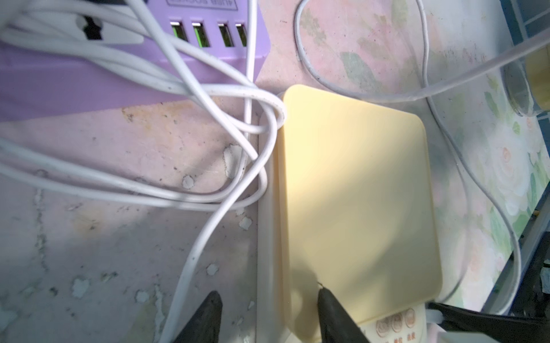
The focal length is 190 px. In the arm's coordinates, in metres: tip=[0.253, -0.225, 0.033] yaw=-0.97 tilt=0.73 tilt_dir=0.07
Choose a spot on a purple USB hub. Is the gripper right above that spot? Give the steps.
Purple USB hub: at (48, 85)
Going straight down, the gripper lands at: (256, 281)
Error right in the picture ≈ -0.090 m
Error up in the picture ≈ 0.081 m
Picture right, in the arm's axes = (cos(yaw), sin(yaw)) = (cos(-0.97), sin(-0.97)) = (0.565, -0.825)
Picture up, in the arm's axes = (-sin(yaw), cos(yaw)) = (0.825, 0.565)
Move = error right × picture right + error up × picture up = -0.090 × (0.565, -0.825) + 0.081 × (0.825, 0.565) = (0.016, 0.120) m
New position = tip + move = (0.253, -0.225) + (0.016, 0.120) = (0.269, -0.105) m
Length of the move = √(0.016² + 0.120²) = 0.121 m
Lined up (within 0.02 m)? 0.121 ≥ 0.02, so no
